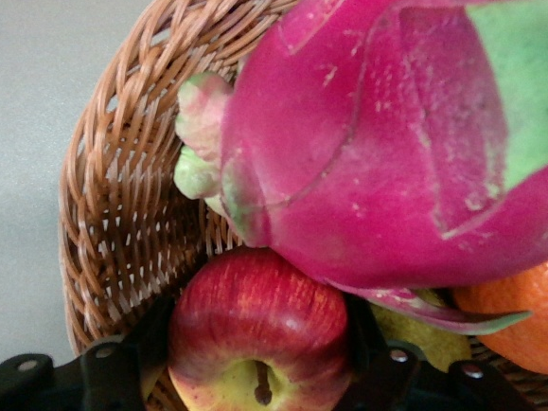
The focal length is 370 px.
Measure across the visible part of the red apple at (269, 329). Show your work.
True size ≈ 6.2 cm
Edge pixels: (168, 329), (347, 329)
Size in the image = 347 - 168 = 179 px
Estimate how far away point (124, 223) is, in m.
0.137
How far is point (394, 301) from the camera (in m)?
0.115
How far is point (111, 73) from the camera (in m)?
0.118
